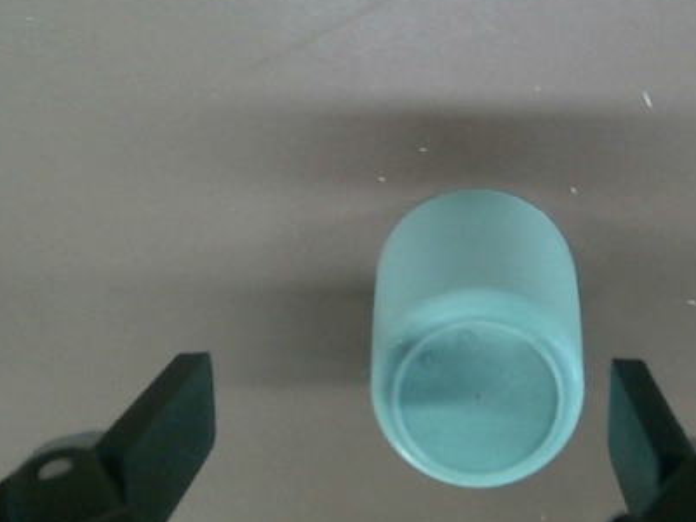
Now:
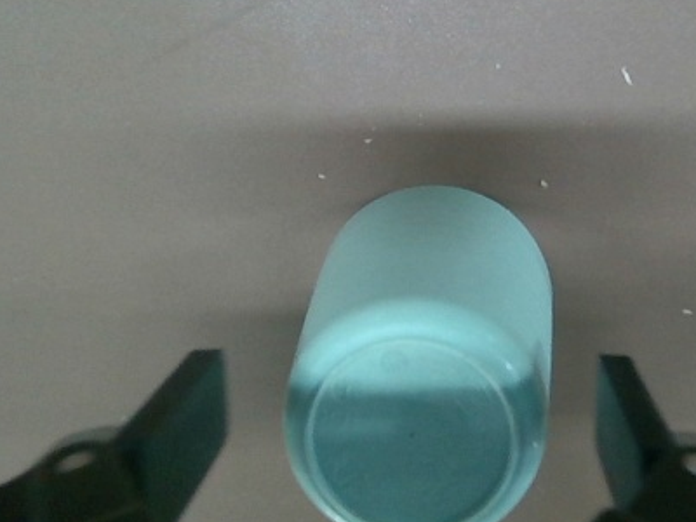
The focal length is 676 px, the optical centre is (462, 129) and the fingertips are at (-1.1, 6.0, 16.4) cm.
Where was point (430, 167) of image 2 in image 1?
[477, 174]
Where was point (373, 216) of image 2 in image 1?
[431, 216]
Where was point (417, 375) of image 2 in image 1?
[484, 350]
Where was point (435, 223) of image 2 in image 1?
[487, 224]
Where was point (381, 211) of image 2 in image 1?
[438, 211]
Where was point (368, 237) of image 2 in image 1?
[429, 234]
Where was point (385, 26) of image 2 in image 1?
[441, 52]
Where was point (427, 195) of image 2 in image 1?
[476, 198]
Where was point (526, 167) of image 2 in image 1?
[558, 174]
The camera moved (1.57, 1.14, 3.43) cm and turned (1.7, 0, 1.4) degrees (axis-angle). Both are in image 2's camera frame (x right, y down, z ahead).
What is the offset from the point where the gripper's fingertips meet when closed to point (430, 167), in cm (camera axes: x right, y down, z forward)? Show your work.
Match in image 1: (477, 174)
Lens distortion: small
Corrected for the turn = (477, 174) rotated by (-1.7, 0, -1.4) degrees = (478, 194)
Disparity in x = 478 − 430 = 48 px
Pixels from centre = 478 − 462 = 16 px
Depth = (focal length × move right − pixels from centre × move ahead) / disparity = (676 × 1.57 − 16 × 3.43) / 48 = (1061.32 − 54.88) / 48 = 1006.44 / 48 = 21.0 cm
Right of the camera = (x − centre x) × depth / focal length = (430 − 462) × 21.0 / 676 = -1.0 cm
Down from the camera = (y − centre y) × depth / focal length = (167 − 129) × 21.0 / 676 = 1.2 cm
From the fingertips = (right, down, depth) − fingertips = (-1.0, 1.2, 21.0) − (-1.1, 6.0, 16.4) = (0.1, -4.8, 4.6) cm
Would closing now pinch that exact spot? no
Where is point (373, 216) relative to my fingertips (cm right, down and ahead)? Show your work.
Match in image 1: (431, 216)
Lens distortion: small
Corrected for the turn = (431, 216) rotated by (-1.7, 0, -1.4) degrees = (433, 237)
Disparity in x = 433 − 373 = 60 px
Pixels from centre = 433 − 462 = -29 px
Depth = (focal length × move right − pixels from centre × move ahead) / disparity = (676 × 1.57 − (-29) × 3.43) / 60 = (1061.32 − (-99.47)) / 60 = 1160.79 / 60 = 19.3 cm
Right of the camera = (x − centre x) × depth / focal length = (373 − 462) × 19.3 / 676 = -2.5 cm
Down from the camera = (y − centre y) × depth / focal length = (216 − 129) × 19.3 / 676 = 2.5 cm
From the fingertips = (right, down, depth) − fingertips = (-2.5, 2.5, 19.3) − (-1.1, 6.0, 16.4) = (-1.4, -3.5, 2.9) cm
Would closing now pinch that exact spot? no
